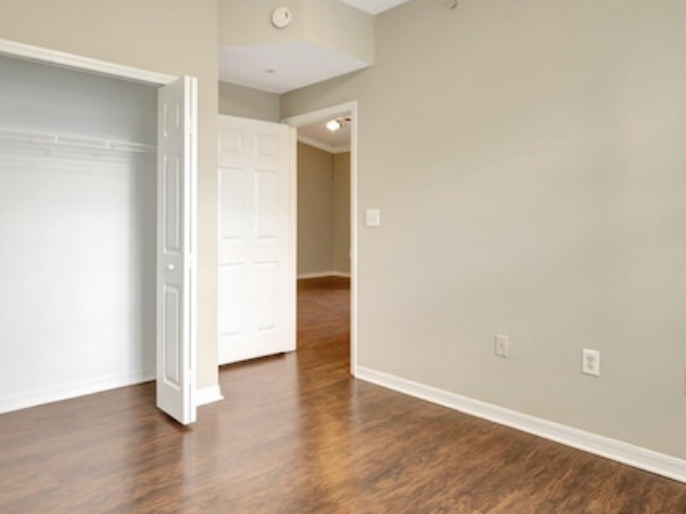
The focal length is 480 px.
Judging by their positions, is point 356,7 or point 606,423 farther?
point 356,7

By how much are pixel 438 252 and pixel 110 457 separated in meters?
2.38

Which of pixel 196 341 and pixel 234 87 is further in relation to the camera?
pixel 234 87

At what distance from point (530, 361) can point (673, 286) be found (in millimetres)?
880

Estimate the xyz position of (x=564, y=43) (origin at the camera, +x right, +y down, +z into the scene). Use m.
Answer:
(1.25, -1.22, 2.75)

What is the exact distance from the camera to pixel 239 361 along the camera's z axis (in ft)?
14.4

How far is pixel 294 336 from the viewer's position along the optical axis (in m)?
4.78

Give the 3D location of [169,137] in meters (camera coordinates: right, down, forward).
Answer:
(-1.13, -0.77, 3.02)

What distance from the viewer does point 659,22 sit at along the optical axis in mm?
2433

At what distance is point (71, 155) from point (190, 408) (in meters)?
1.99

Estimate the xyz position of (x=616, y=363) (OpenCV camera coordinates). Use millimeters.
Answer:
(1446, 558, 2682)

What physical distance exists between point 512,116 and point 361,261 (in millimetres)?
1606

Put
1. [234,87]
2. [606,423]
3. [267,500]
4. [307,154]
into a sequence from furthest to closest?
[307,154] → [234,87] → [606,423] → [267,500]

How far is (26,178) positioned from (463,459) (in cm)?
327

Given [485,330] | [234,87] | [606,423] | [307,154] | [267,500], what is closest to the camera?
[267,500]

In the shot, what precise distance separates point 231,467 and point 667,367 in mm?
2250

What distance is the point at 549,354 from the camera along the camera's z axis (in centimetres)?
294

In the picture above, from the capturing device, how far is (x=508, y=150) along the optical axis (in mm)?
3026

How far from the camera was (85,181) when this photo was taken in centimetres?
345

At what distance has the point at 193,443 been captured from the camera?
2757mm

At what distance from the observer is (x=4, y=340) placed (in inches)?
123

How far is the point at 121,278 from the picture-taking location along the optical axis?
12.1ft

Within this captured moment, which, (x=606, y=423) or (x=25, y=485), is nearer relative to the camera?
(x=25, y=485)
